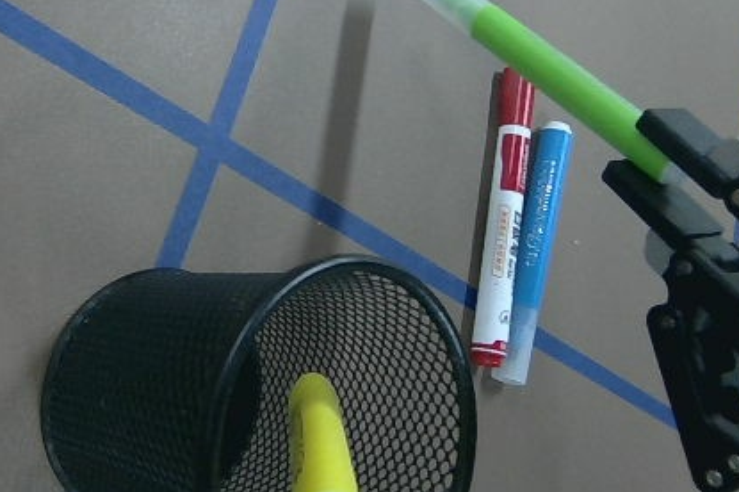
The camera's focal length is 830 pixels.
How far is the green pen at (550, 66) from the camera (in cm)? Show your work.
Actual span ≈ 1.5 cm
Edges: (536, 86), (562, 52)
Span in the image = sqrt((562 - 536)^2 + (86 - 52)^2) = 43 px
Distance = focal length * actual span / span in the image = 830 * 1.5 / 43 = 29.0 cm
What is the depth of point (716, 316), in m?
0.249
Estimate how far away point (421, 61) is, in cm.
37.5
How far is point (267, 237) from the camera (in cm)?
31.1
